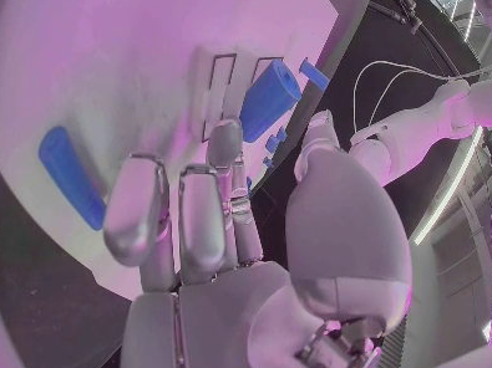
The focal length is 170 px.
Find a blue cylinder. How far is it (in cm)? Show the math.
Location: (268, 100)
Edge pixels: (250, 87), (280, 117)
Apparent size = sqrt((280 - 250)**2 + (117 - 87)**2) = 42 px
True size ~ 3.1 cm
Distance from the camera = focal length * true size / apparent size = 170 * 3.1 / 42 = 12.5 cm
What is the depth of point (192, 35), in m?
0.076
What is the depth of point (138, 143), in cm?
8.2
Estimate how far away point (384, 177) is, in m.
0.282
